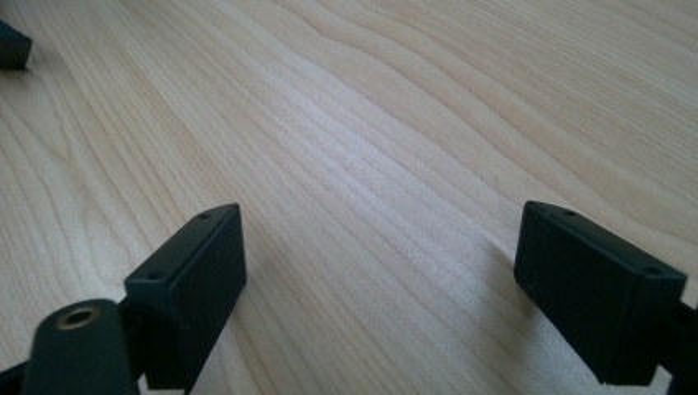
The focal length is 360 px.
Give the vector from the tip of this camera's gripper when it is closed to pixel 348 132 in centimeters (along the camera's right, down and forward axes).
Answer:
(-0.9, -3.2, 1.6)

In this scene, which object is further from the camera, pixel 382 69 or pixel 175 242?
pixel 382 69

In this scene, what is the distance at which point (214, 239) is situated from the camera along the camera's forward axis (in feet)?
0.242

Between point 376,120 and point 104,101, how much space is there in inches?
4.07

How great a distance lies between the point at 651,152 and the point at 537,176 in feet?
0.145

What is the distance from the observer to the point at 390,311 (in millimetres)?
98

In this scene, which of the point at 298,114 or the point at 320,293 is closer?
the point at 320,293

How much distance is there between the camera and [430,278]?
0.103 metres

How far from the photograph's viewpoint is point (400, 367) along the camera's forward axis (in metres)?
0.092

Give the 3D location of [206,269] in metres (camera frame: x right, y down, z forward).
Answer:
(-0.028, 0.014, 0.070)

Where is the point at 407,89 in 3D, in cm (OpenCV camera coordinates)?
(2.3, -4.2, 13.8)

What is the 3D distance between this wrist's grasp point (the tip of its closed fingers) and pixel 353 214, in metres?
0.008

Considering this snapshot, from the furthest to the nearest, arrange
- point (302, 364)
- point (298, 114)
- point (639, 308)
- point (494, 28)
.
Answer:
point (494, 28) → point (298, 114) → point (302, 364) → point (639, 308)

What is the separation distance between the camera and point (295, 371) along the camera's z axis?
3.59 inches

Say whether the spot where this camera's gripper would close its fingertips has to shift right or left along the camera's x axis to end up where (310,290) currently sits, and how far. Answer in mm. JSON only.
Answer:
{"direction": "left", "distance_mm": 20}

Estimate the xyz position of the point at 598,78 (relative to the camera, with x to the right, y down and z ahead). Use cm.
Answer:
(10.1, -4.8, 14.2)

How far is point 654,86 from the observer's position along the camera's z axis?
140 mm

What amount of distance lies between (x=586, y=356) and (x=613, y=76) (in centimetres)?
12.4

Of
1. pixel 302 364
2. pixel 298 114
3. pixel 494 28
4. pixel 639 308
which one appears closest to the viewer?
pixel 639 308

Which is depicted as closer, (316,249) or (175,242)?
(175,242)

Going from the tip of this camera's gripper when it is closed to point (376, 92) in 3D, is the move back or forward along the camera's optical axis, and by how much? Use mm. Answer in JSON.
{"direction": "forward", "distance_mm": 25}

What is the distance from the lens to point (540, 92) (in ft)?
0.453

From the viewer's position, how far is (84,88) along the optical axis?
138mm

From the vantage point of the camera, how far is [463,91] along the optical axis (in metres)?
0.138

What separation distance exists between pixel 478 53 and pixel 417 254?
95 millimetres

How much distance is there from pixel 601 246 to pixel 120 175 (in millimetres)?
135

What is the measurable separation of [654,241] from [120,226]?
0.164m
